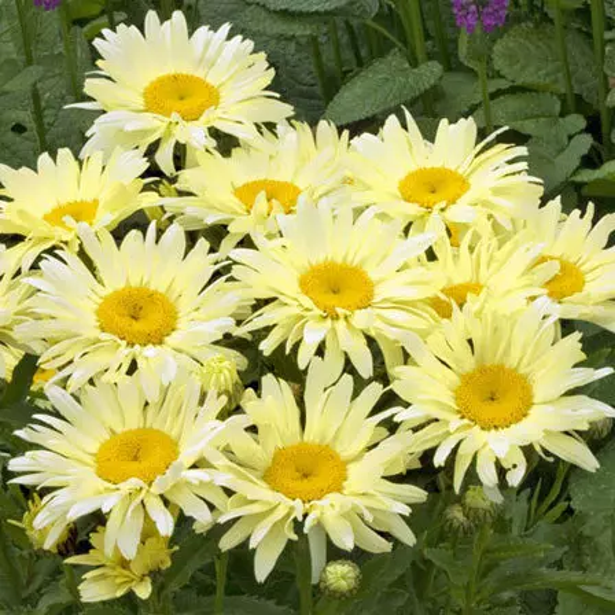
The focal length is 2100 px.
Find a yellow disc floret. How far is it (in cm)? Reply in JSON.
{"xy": [136, 455], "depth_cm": 67.0}
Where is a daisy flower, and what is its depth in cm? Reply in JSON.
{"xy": [131, 308], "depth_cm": 70.9}
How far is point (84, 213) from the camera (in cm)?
77.1
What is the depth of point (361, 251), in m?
0.721
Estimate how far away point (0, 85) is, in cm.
112.6
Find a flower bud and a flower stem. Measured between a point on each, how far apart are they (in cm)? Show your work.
Flower bud: at (43, 531), depth ≈ 70.1 cm
Flower stem: at (485, 92), depth ≈ 103.7 cm
Offset across the image ≈ 25.3 cm
Depth offset = 103.7 - 70.1 = 33.6 cm
Distance = √(offset across the image² + depth offset²) = √(25.3² + 33.6²) = 42.1 cm
